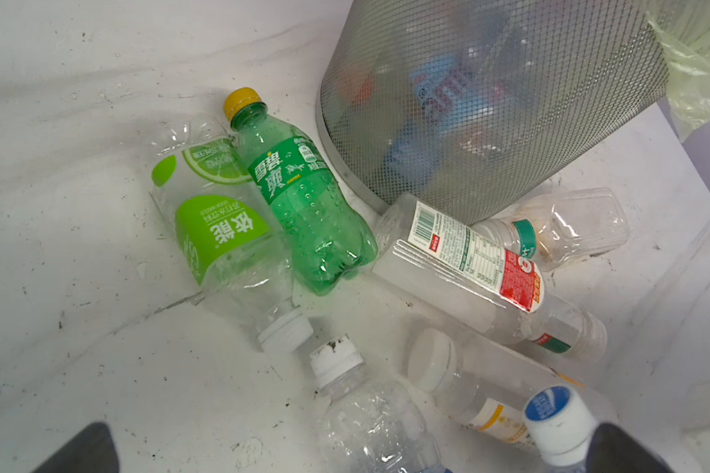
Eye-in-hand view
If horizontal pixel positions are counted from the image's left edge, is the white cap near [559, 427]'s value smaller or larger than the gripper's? larger
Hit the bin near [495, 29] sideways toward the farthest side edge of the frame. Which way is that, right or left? left
